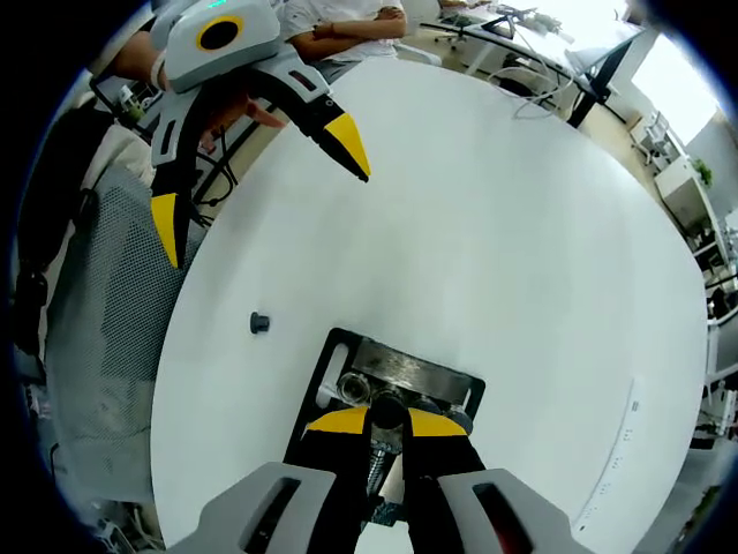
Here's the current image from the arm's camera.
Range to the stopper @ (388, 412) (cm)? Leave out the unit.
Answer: 11.3
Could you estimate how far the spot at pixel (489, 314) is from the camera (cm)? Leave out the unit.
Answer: 19.9
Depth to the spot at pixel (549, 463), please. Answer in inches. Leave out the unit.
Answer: 6.3
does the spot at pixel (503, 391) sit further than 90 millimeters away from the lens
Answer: Yes.
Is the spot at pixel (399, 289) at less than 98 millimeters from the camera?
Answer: No.
